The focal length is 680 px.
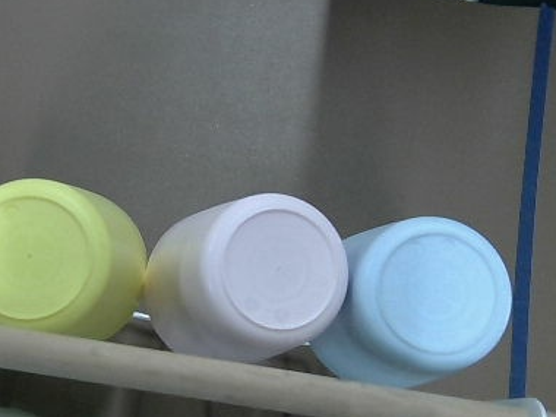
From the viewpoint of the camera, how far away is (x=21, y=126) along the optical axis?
41.1 cm

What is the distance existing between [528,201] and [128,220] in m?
0.28

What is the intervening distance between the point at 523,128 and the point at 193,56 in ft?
0.73

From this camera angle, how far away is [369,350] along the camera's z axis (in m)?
0.26

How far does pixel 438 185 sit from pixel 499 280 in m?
0.20

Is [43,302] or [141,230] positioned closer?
[43,302]

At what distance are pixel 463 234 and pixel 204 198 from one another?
0.20m

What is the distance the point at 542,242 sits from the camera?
1.466 feet

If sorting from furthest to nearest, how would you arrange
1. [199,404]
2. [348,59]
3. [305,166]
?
[348,59] → [305,166] → [199,404]

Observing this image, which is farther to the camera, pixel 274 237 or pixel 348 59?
pixel 348 59

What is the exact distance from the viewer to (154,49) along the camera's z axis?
0.44 m

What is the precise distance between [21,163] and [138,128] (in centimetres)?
7.5

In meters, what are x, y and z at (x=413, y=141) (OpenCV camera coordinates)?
(0.087, -0.043, 0.453)

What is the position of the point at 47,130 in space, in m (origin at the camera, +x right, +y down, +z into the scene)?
(-0.143, -0.049, 0.413)

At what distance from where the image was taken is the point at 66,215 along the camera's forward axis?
236mm

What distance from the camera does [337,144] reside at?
17.46 inches

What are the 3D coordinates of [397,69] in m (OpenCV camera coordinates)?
(0.079, -0.092, 0.468)

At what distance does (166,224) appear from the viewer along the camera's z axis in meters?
0.41

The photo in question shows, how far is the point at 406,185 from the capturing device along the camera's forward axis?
0.44m

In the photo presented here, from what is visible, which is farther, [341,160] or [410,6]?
[410,6]

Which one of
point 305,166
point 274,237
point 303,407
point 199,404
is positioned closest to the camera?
point 303,407

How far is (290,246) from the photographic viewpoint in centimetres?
25.0

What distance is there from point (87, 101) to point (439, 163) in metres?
0.23
